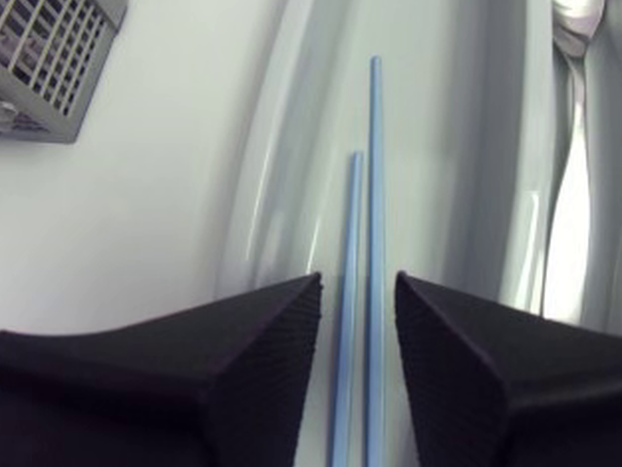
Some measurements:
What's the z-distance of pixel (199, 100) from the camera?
19.7 centimetres
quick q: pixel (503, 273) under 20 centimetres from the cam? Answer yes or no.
Yes
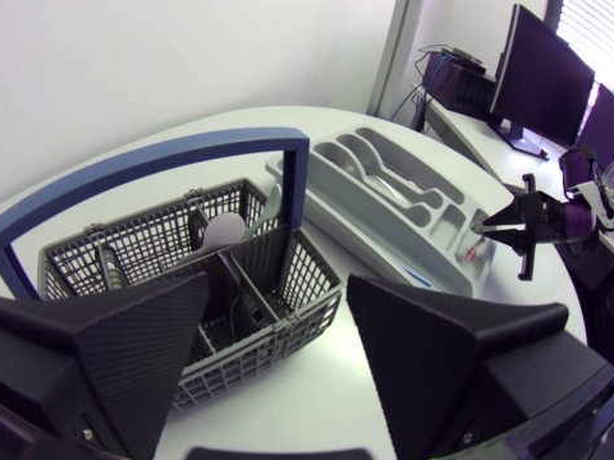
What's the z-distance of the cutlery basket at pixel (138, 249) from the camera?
24.6 centimetres
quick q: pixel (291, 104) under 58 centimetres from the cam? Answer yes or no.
No
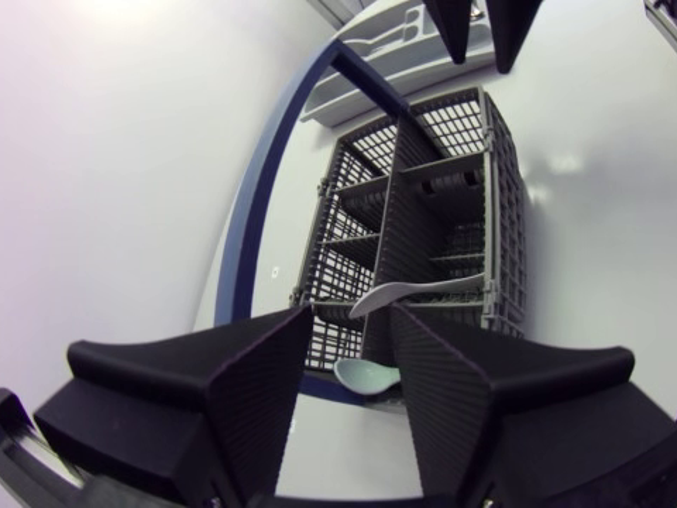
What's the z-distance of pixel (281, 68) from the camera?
89.3 centimetres
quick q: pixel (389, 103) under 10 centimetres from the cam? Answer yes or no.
No
